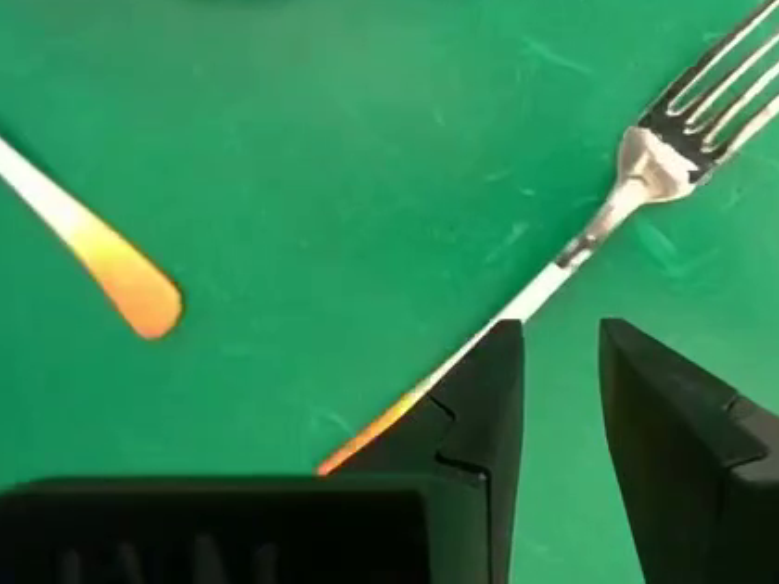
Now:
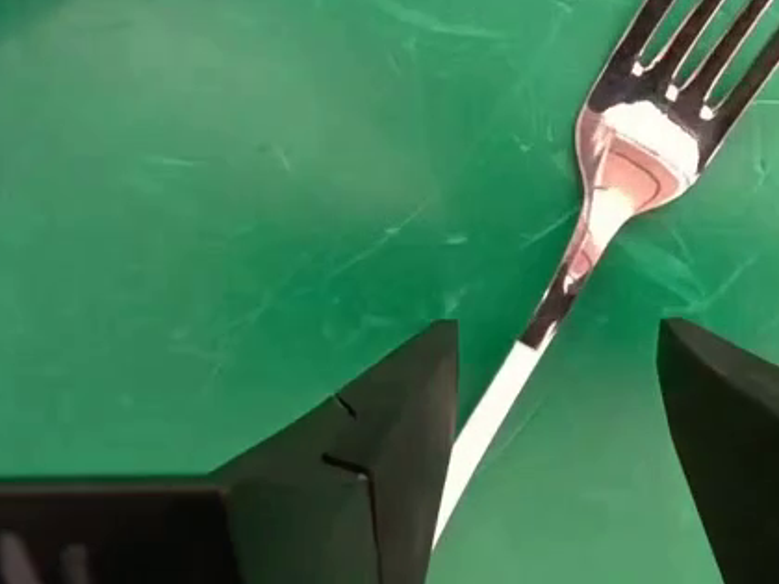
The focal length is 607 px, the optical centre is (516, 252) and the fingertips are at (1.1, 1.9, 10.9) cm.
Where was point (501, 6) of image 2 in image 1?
[595, 55]
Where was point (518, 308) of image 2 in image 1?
[557, 243]
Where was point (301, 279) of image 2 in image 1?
[427, 194]
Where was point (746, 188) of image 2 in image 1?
[722, 204]
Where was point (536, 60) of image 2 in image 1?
[608, 92]
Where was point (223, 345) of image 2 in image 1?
[369, 227]
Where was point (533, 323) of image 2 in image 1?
[565, 255]
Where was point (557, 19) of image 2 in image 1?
[627, 70]
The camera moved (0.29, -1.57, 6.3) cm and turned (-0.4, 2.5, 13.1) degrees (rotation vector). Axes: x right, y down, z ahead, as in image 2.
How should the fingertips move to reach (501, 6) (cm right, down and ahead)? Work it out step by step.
Same point in image 1: (595, 55)
Lens distortion: small
Without the rotation = (595, 55) rotated by (0.4, -2.5, -13.1) degrees = (522, 41)
Shift in y = 41 − 6 = 35 px
Pixels from centre = 41 − 252 = -211 px
Depth = (focal length × move down − pixels from centre × move ahead) / shift = (607 × (-1.57) − (-211) × 6.3) / 35 = (-952.99 − (-1329.3)) / 35 = 376.31 / 35 = 10.8 cm
Right of the camera = (x − centre x) × depth / focal length = (501 − 516) × 10.8 / 607 = -0.3 cm
Down from the camera = (y − centre y) × depth / focal length = (6 − 252) × 10.8 / 607 = -4.4 cm
Offset = (right, down, depth) − fingertips = (-0.3, -4.4, 10.8) − (1.1, 1.9, 10.9) = (-1.4, -6.3, -0.1) cm
Between the fingers? no
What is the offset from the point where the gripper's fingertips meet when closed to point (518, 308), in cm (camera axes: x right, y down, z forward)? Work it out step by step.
Same point in image 1: (557, 243)
Lens distortion: small
Without the rotation = (557, 243) rotated by (0.4, -2.5, -13.1) degrees = (527, 233)
Shift in y = 233 − 308 = -75 px
Pixels from centre = 233 − 252 = -19 px
Depth = (focal length × move down − pixels from centre × move ahead) / shift = (607 × (-1.57) − (-19) × 6.3) / (-75) = (-952.99 − (-119.7)) / (-75) = -833.29 / (-75) = 11.1 cm
Right of the camera = (x − centre x) × depth / focal length = (518 − 516) × 11.1 / 607 = 0.0 cm
Down from the camera = (y − centre y) × depth / focal length = (308 − 252) × 11.1 / 607 = 1.0 cm
Offset = (right, down, depth) − fingertips = (0.0, 1.0, 11.1) − (1.1, 1.9, 10.9) = (-1.1, -0.9, 0.2) cm
Between the fingers? yes
